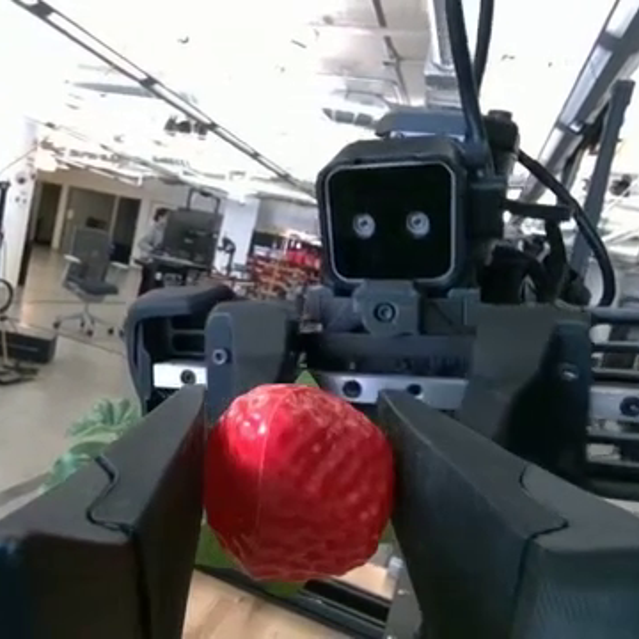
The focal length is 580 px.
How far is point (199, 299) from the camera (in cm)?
21.3
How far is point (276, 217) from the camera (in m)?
5.601
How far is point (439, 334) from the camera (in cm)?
19.6
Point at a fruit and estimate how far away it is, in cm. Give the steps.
Location: (300, 455)
Edges: (299, 386), (299, 581)
Span in the image = 581 − 386 = 195 px
Physical span ≈ 3.1 cm
Distance from the camera = focal length × physical span ÷ span in the image = 580 × 3.1 ÷ 195 = 9.2 cm
